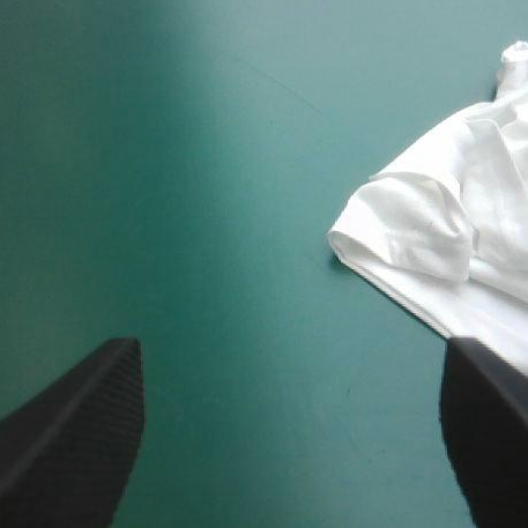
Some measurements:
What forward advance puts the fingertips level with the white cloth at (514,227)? 8.8in
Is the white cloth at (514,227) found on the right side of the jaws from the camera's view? yes
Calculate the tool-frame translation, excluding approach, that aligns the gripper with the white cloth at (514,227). 5.4in right; 2.0in down
